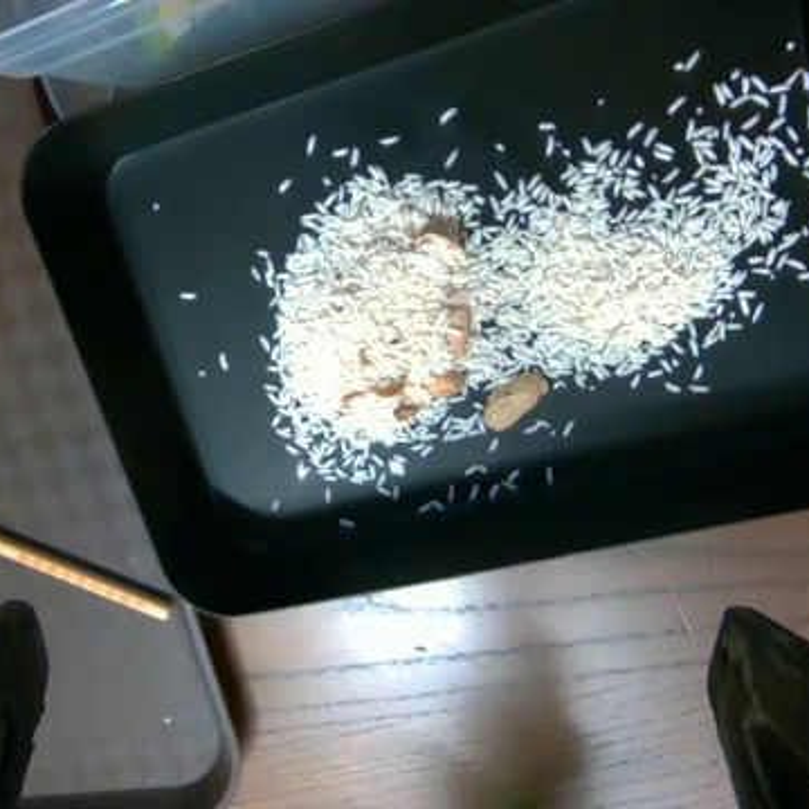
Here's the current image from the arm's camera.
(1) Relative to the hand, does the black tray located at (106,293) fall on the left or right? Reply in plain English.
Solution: Horizontally, the black tray located at (106,293) is offset from the gripper to the left.
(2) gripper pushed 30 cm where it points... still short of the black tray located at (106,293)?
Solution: No
